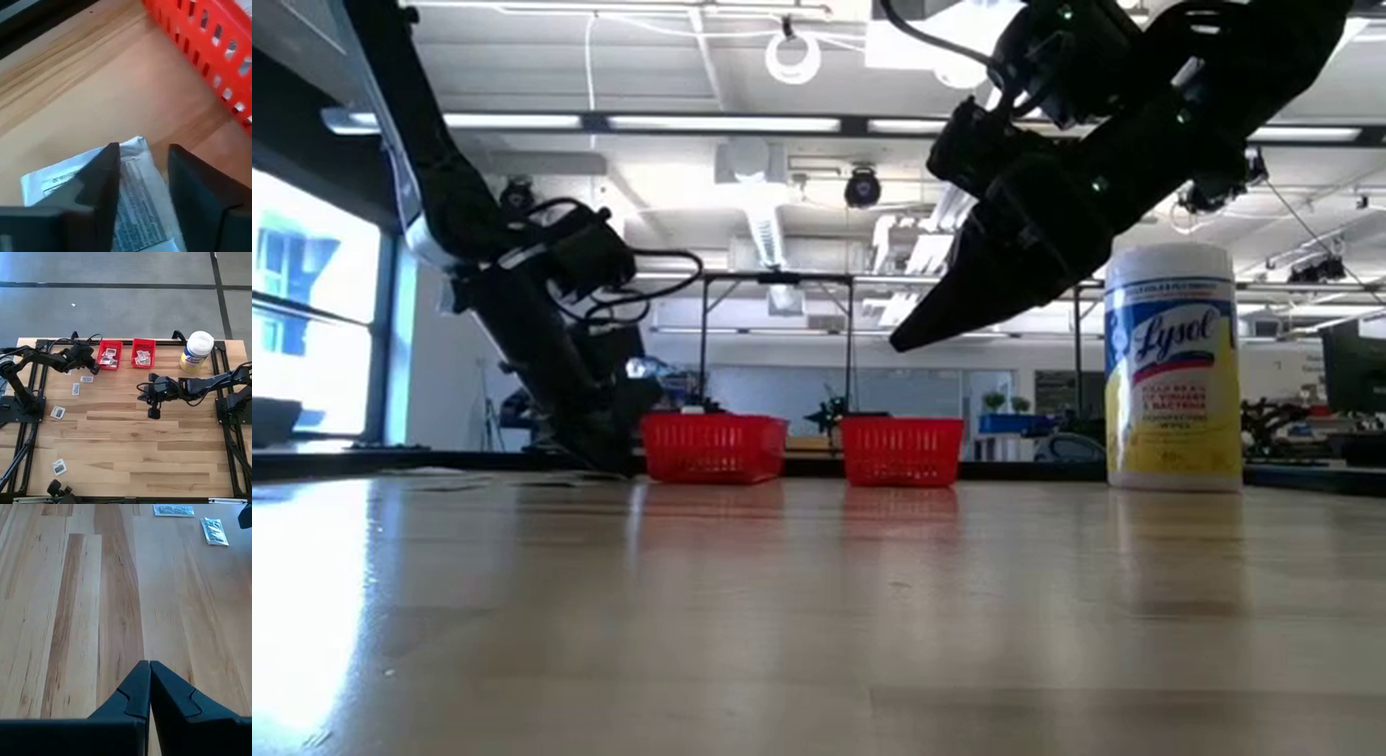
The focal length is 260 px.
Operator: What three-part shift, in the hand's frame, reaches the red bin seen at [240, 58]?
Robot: Right by 25 mm, up by 45 mm, back by 18 mm.
